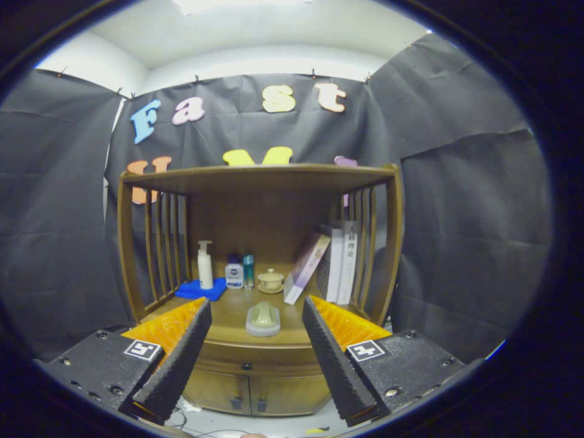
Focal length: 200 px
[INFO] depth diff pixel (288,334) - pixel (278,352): 53 mm
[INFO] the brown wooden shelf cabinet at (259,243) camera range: 646 mm
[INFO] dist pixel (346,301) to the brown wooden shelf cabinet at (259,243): 350 mm
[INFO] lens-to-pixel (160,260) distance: 442 mm
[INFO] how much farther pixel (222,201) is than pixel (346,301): 128 mm
